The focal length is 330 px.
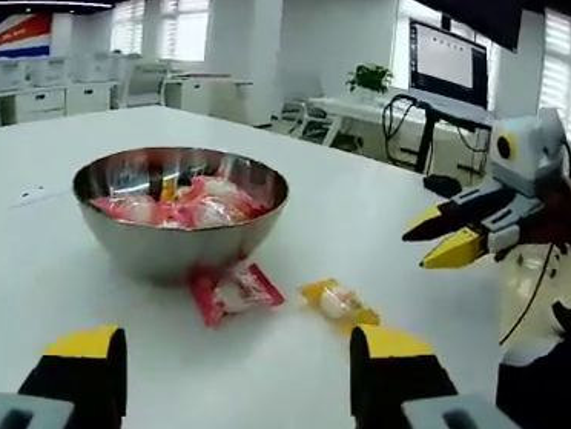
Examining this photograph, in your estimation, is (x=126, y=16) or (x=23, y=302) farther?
(x=126, y=16)

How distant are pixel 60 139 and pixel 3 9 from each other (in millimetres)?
7355

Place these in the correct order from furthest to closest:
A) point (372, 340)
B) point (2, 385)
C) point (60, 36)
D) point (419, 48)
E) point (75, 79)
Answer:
point (60, 36), point (75, 79), point (419, 48), point (2, 385), point (372, 340)

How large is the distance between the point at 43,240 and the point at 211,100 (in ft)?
10.409

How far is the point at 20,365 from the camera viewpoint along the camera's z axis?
154 mm

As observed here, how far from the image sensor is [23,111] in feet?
5.177

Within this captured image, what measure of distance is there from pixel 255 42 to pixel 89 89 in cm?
254.0

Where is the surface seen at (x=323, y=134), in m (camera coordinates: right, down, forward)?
(0.317, -0.646, 2.595)

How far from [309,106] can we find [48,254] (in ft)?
8.132

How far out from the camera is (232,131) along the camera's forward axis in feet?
2.907

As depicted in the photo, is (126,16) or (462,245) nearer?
(462,245)

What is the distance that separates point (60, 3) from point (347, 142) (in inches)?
262.69

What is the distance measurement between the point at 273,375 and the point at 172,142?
62.9 cm

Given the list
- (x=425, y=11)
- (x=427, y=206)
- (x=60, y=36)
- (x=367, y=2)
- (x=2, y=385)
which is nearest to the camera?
(x=2, y=385)

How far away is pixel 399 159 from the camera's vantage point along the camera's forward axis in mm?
4040

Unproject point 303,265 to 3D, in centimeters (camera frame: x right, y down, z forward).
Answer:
(2.0, 5.5, 34.9)

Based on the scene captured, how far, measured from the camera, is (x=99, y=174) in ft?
0.937

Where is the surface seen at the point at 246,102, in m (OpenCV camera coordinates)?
(-0.494, -1.460, 4.035)

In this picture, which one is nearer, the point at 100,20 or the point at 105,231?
the point at 105,231

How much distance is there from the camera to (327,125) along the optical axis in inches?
103.37

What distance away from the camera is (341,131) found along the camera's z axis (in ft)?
8.468

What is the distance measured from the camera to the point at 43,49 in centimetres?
478.5

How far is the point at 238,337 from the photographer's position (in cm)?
24.2
